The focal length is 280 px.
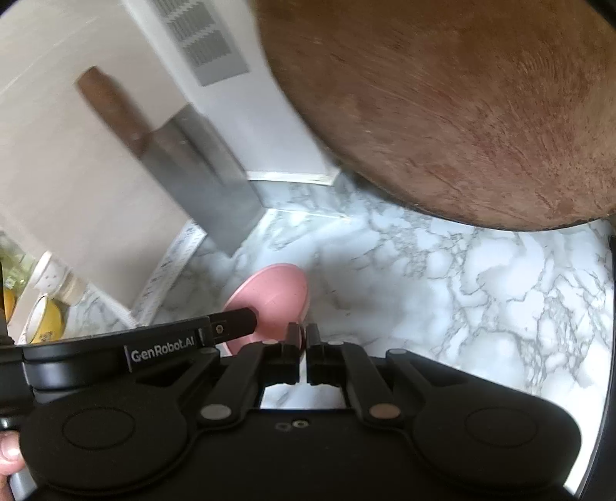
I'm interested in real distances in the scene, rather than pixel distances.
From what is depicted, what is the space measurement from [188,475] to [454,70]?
0.238 m

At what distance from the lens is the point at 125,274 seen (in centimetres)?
28.7

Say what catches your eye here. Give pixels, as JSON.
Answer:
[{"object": "yellow bowl", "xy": [46, 320]}]

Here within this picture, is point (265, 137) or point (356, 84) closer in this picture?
point (356, 84)

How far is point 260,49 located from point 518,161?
0.811 ft

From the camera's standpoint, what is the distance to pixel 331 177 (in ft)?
1.054

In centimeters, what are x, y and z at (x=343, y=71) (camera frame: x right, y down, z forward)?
(3.2, -14.5, 18.3)

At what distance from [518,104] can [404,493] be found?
23.4cm

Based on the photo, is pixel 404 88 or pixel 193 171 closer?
pixel 404 88

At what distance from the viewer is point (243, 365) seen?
8.3 cm

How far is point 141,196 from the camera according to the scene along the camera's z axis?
0.928ft

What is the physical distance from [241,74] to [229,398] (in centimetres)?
28.6

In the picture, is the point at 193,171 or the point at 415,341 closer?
the point at 415,341

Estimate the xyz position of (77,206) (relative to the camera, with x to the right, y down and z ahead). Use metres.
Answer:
(-0.226, -0.056, 0.222)

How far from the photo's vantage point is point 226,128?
1.044 ft

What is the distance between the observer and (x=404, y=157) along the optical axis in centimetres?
23.8

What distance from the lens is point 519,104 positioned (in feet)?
0.456

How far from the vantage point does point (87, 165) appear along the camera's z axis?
21.9 cm
